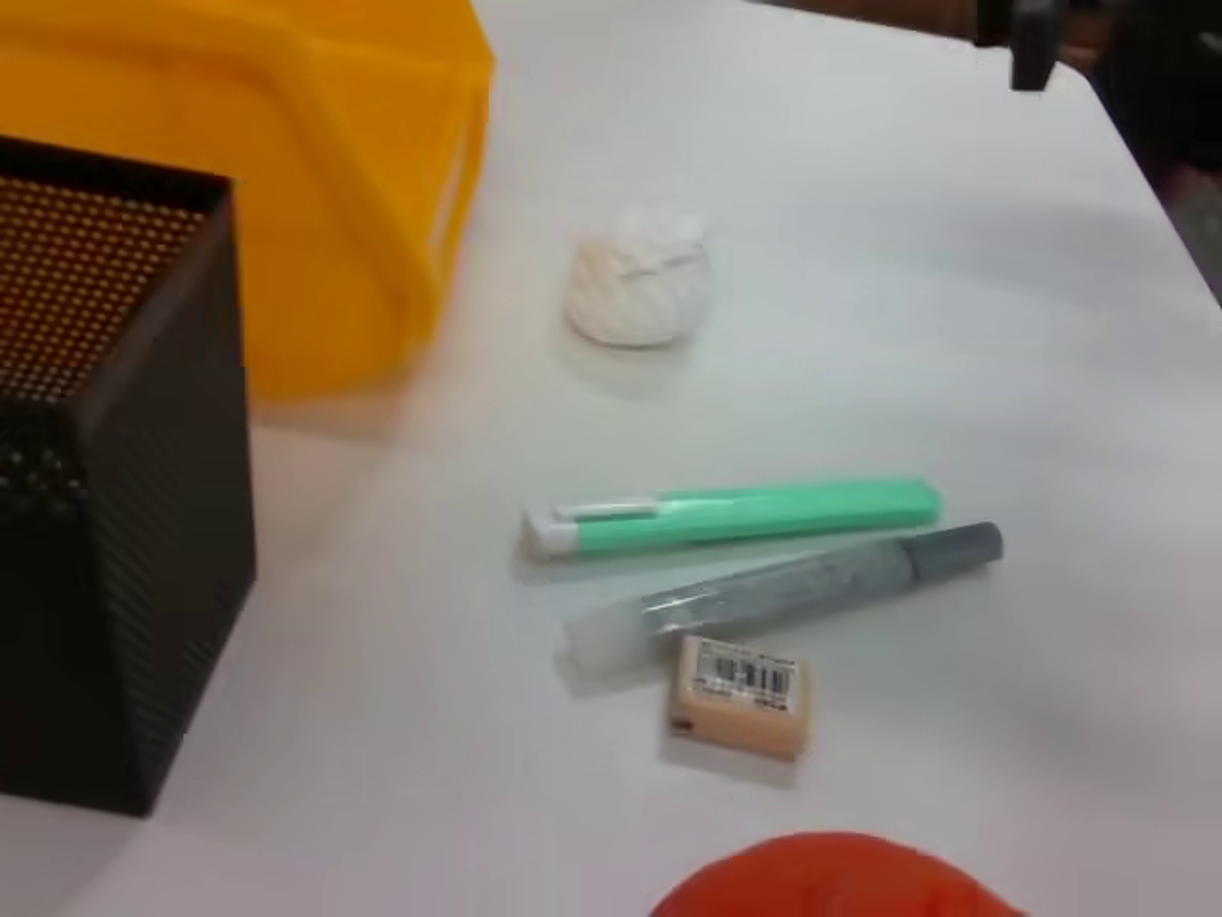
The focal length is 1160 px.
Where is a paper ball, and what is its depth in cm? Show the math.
Location: (638, 281)
Edges: (569, 268), (711, 290)
Apparent size = √((711 − 569)² + (290 − 268)²) = 144 px
Physical size ≈ 5.2 cm
Distance = focal length × physical size ÷ apparent size = 1160 × 5.2 ÷ 144 = 41.9 cm
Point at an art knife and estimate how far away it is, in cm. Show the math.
Location: (737, 516)
Edges: (521, 535), (937, 496)
Apparent size = √((937 − 521)² + (535 − 496)²) = 418 px
Physical size ≈ 12.2 cm
Distance = focal length × physical size ÷ apparent size = 1160 × 12.2 ÷ 418 = 33.9 cm
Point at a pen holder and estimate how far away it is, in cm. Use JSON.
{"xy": [104, 480], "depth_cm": 18.7}
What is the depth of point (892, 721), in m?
0.283
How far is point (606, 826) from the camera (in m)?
0.250
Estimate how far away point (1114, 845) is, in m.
0.266
